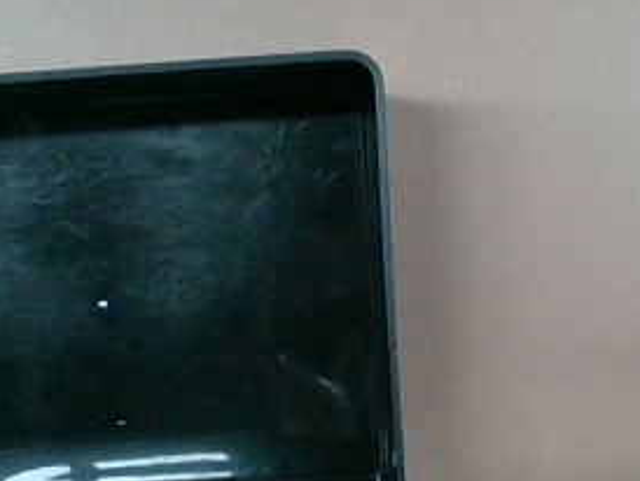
the box at <101, 344> depth from viewpoint - 49.6cm
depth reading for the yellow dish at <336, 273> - Not in view
